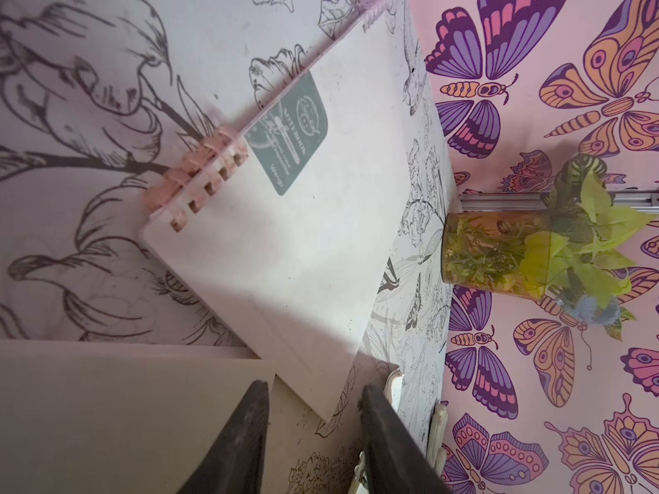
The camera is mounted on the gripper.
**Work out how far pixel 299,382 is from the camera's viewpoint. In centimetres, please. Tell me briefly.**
About 16.7 centimeters from the camera.

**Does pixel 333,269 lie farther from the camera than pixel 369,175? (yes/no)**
No

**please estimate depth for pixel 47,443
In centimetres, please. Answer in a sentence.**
It's 7.6 centimeters away.

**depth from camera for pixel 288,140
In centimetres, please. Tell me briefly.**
14.2 centimeters from the camera.

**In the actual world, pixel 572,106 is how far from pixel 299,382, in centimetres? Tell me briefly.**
Straight line: 55.9 centimeters.

